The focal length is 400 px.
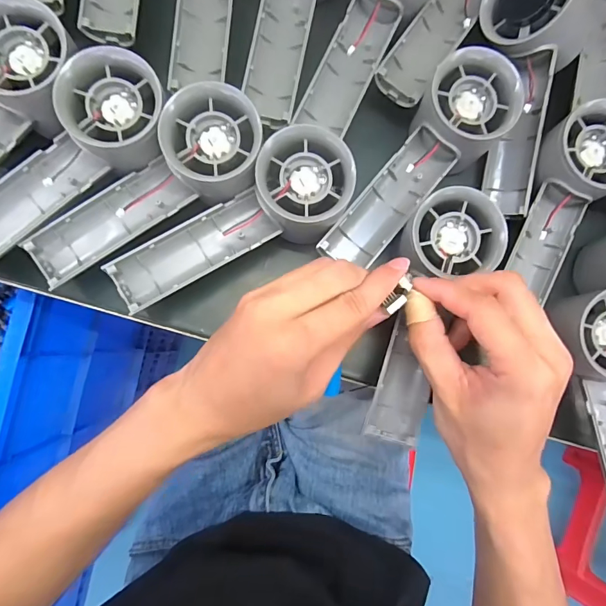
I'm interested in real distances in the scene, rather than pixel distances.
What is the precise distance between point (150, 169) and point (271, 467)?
294 millimetres

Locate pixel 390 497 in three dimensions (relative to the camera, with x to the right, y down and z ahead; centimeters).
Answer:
(9.2, 20.3, 40.5)

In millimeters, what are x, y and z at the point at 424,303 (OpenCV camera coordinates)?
(67, 1, 218)

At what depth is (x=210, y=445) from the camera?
231 mm

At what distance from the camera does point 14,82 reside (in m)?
0.25

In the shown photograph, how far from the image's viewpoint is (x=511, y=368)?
184 mm

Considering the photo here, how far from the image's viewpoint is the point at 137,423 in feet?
0.79

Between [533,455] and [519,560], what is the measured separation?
2.64 inches

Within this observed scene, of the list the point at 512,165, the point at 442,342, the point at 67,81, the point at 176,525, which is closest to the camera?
the point at 442,342

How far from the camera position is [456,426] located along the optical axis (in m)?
0.21

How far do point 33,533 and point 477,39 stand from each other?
0.42 metres

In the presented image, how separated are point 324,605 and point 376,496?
114mm

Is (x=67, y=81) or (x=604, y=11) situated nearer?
(x=67, y=81)

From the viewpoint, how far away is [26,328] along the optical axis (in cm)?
38.2

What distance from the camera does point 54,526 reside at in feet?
0.79

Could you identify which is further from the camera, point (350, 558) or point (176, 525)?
point (176, 525)

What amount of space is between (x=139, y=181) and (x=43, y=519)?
213 millimetres

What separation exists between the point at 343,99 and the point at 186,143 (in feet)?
0.36

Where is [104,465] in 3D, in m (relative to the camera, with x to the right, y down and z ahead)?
(-0.117, 0.097, 0.242)

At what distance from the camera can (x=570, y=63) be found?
27.9 cm

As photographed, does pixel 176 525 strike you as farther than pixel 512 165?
Yes

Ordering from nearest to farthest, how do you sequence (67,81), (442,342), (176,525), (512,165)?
1. (442,342)
2. (67,81)
3. (512,165)
4. (176,525)

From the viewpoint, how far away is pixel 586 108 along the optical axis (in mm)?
243
